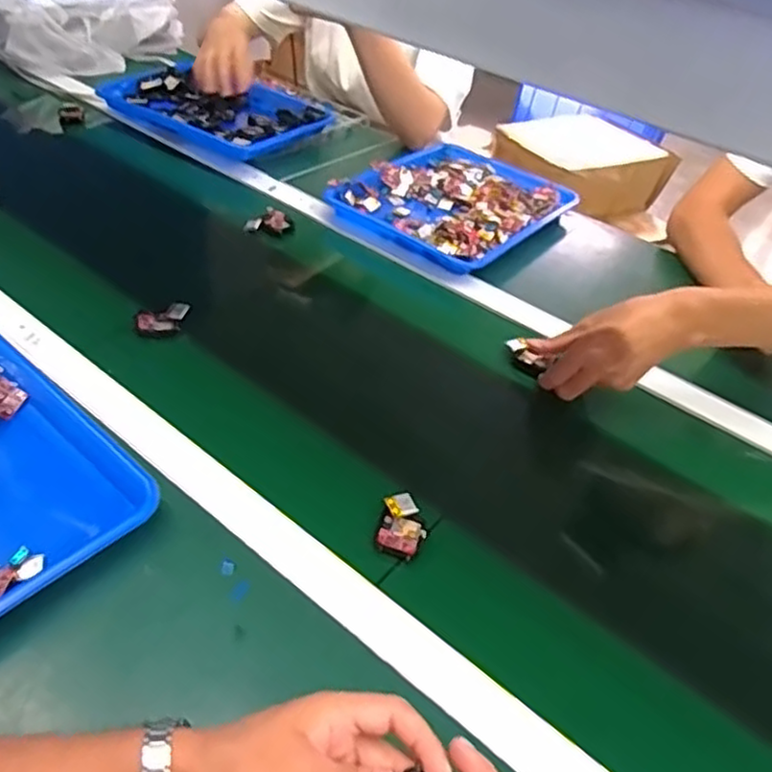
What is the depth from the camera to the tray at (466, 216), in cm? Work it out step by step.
Edge pixels: (322, 194), (577, 204)
Actual size across the view: about 36.3 cm
Size in pixels = sqrt((577 - 322)^2 + (204 - 194)^2) = 255 px
Focal length: about 680 px
Distance = focal length * actual size / size in pixels = 680 * 36.3 / 255 = 96.8 cm
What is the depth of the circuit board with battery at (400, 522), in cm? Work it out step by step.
Edge pixels: (403, 492), (403, 560)
Actual size across the view: about 5.6 cm
Size in pixels = 560 - 492 = 68 px
Distance = focal length * actual size / size in pixels = 680 * 5.6 / 68 = 56.0 cm
